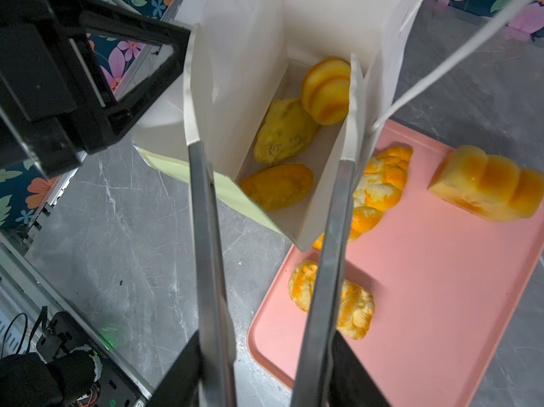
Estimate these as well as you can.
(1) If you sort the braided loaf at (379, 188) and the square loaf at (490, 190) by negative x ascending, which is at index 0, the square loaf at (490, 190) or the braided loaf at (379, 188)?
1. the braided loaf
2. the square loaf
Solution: 2
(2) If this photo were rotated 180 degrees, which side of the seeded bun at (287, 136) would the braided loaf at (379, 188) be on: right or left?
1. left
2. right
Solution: 1
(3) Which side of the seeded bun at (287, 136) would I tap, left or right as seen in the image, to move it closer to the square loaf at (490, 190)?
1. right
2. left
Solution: 2
